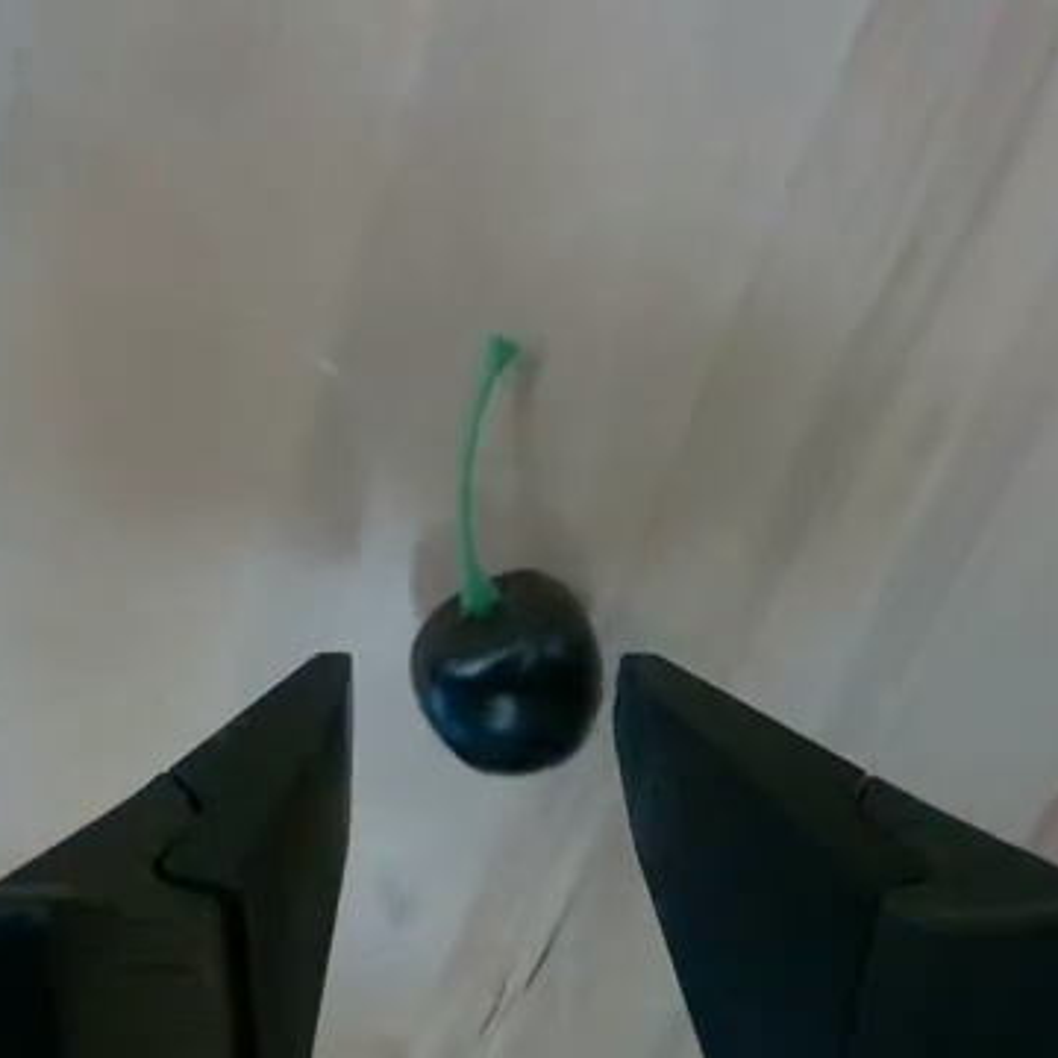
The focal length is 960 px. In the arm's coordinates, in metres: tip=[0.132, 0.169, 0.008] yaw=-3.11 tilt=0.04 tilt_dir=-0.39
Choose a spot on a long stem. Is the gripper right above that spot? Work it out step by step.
Long stem: pixel (504, 351)
Going straight down, the gripper lands at: (502, 691)
Error right in the picture ~ 0.000 m
Error up in the picture ~ 0.038 m
Picture right, in the arm's axes = (cos(yaw), sin(yaw)) = (cos(-3.11), sin(-3.11)) = (-1.000, -0.032)
Picture up, in the arm's axes = (-sin(yaw), cos(yaw)) = (0.032, -1.000)
Move = error right * picture right + error up * picture up = 0.000 * (-1.000, -0.032) + 0.038 * (0.032, -1.000) = (0.001, -0.038) m
Goal = tip + move = (0.132, 0.169) + (0.001, -0.038) = (0.133, 0.131) m
Length of the move = sqrt(0.001**2 + (-0.038)**2) = 0.038 m
Lined up (within 0.02 m)? 0.038 >= 0.02, so no
